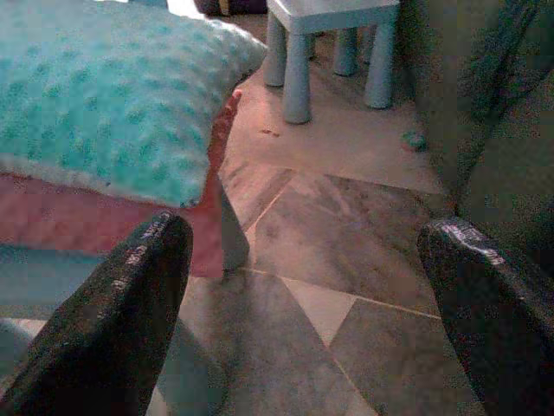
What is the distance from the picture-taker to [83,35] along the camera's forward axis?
0.248 metres

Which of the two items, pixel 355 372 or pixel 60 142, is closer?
pixel 60 142

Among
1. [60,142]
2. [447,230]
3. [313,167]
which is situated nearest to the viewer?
[447,230]

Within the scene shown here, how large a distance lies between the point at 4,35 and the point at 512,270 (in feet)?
1.045

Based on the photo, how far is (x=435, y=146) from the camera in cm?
80.5

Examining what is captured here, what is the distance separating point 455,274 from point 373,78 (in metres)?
1.071

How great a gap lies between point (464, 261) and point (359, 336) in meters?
0.581

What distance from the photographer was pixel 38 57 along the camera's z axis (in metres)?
0.226

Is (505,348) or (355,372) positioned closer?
(505,348)

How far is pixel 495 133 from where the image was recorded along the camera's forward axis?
556mm

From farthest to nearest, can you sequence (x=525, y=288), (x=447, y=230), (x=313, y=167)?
(x=313, y=167) > (x=447, y=230) > (x=525, y=288)

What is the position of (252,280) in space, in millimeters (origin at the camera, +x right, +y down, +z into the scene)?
(-54, 148, 699)

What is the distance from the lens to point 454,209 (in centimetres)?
79.7

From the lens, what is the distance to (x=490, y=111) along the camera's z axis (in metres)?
0.545

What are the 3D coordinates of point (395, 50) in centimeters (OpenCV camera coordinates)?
(33.3, -44.7, 101.7)

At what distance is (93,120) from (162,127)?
4.4 centimetres

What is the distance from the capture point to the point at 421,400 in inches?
21.06

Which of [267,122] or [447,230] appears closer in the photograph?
[447,230]

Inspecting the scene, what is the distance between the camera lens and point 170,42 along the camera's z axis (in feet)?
0.843

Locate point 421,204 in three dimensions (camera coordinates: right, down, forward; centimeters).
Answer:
(32.7, -0.3, 81.7)

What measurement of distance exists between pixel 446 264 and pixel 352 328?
0.577 metres

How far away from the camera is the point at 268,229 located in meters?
0.789

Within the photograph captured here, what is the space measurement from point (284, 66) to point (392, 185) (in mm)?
619
